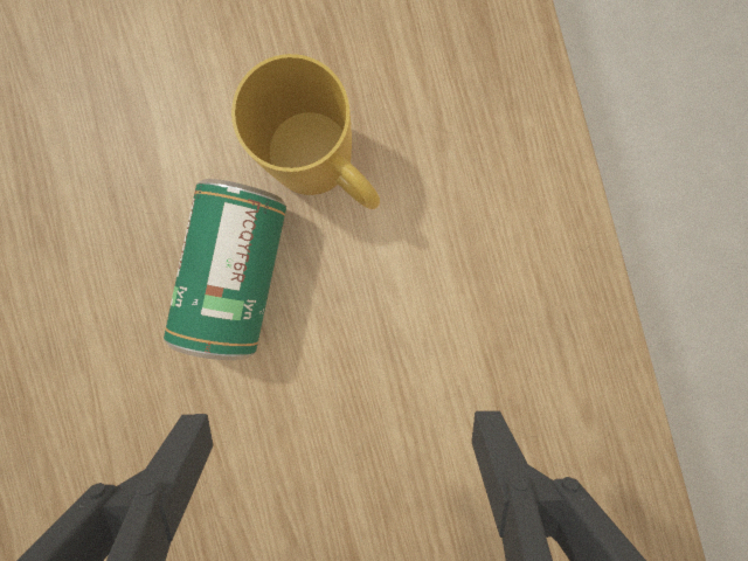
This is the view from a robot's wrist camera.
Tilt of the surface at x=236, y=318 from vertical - 49 deg
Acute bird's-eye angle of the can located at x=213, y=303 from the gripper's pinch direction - 78 deg
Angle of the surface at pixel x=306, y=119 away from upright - 89 deg
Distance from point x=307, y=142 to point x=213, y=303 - 15.1 cm
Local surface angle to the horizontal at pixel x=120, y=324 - 0 deg
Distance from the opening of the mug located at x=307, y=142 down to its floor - 8.1 cm
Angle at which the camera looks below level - 89 deg
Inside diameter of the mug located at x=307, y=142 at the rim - 7.0 cm
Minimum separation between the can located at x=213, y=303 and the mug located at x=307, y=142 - 1.0 cm
